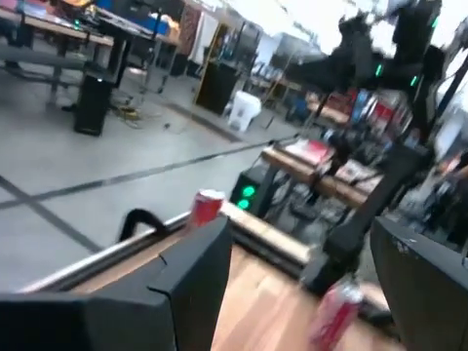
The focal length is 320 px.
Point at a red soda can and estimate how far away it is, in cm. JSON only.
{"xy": [339, 305], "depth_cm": 56.8}
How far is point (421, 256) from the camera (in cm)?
7.6
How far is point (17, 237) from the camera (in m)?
1.642
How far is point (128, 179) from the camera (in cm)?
264.5
